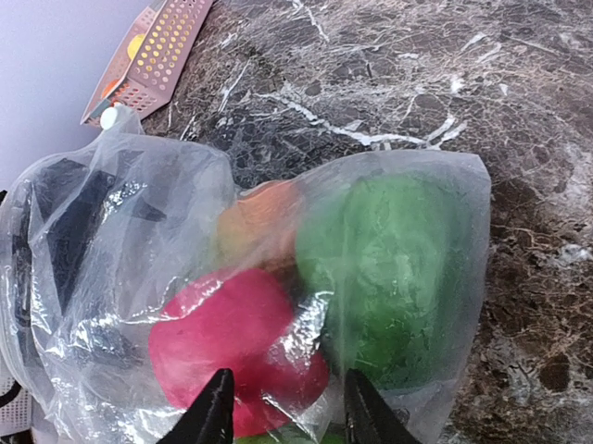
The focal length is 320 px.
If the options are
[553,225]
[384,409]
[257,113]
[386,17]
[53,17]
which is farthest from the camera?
[53,17]

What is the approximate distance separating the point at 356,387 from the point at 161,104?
0.460 metres

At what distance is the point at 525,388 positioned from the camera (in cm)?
10.1

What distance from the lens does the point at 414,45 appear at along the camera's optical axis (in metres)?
0.192

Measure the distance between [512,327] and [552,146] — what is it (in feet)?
0.310

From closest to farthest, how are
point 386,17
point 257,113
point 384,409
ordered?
point 384,409 → point 386,17 → point 257,113

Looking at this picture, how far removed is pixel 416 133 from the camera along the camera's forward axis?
17.5 centimetres

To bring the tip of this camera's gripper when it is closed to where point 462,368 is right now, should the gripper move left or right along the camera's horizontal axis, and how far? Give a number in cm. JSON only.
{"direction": "right", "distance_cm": 8.1}

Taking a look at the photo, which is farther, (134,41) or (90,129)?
(90,129)

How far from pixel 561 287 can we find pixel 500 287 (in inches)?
1.23

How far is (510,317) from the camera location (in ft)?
0.382

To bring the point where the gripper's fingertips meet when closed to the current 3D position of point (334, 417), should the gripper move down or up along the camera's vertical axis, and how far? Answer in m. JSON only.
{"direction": "down", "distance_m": 0.028}

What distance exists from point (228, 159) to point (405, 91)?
162 millimetres

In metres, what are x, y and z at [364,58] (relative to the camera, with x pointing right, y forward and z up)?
(0.059, 0.217, 0.126)

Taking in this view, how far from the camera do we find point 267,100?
0.273 metres

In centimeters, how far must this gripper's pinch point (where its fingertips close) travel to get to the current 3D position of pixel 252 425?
3.3

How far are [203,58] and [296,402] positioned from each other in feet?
1.444

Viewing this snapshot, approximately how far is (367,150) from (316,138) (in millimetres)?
44

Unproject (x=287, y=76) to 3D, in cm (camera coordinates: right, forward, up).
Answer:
(0.0, 26.7, 13.3)

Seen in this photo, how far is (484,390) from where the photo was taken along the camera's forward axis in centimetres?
11.3

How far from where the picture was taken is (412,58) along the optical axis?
0.190 metres

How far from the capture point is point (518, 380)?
0.104 metres

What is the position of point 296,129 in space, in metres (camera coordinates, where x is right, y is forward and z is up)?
(0.006, 0.237, 0.071)

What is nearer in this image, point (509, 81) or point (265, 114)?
point (509, 81)

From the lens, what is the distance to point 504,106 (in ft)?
0.470

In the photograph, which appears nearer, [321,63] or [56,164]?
[56,164]

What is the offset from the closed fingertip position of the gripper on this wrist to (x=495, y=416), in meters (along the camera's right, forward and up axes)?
(0.094, 0.011, -0.037)
